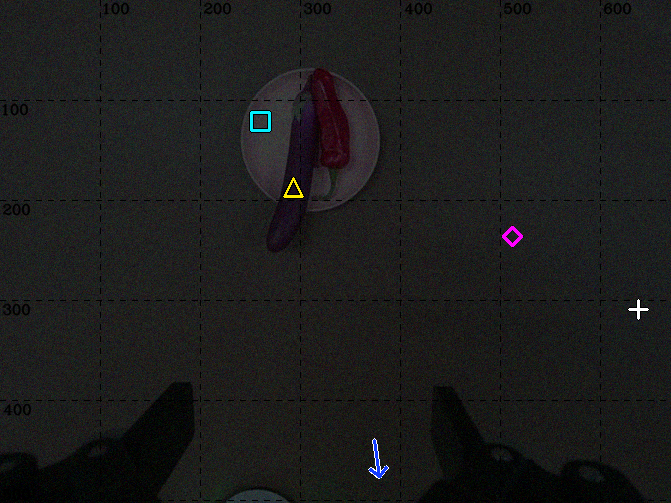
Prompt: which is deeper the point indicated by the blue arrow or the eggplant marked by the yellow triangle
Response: The point indicated by the blue arrow is further.

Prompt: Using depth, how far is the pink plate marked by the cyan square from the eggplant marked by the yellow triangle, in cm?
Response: It comes to 12.0 centimeters.

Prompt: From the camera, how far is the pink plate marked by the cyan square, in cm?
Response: Depth: 58.9 centimeters.

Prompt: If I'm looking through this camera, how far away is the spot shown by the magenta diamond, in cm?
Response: I'd estimate 63.1 centimeters.

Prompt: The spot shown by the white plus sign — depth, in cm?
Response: Somewhere near 65.2 centimeters.

